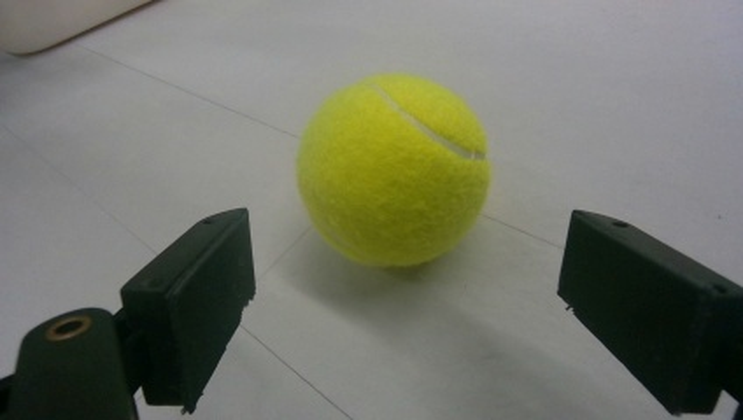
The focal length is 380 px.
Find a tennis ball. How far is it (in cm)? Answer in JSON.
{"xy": [393, 167], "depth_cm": 10.6}
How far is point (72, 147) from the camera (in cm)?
23.4
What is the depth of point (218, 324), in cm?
7.9
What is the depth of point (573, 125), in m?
0.190
